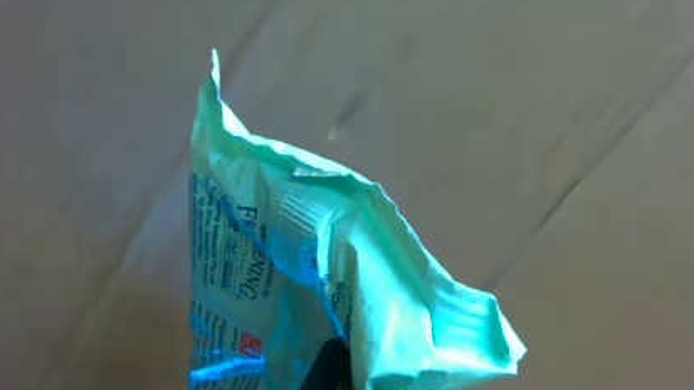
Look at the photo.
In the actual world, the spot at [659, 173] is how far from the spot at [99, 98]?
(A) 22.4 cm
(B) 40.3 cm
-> (A)
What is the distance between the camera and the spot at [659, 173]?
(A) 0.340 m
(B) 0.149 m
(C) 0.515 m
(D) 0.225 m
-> (D)
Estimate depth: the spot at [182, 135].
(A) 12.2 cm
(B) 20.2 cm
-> (B)
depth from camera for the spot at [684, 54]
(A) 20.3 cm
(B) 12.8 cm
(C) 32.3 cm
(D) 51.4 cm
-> (A)
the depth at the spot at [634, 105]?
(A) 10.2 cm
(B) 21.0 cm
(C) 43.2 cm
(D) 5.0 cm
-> (B)
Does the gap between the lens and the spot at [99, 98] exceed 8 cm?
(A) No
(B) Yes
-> (B)
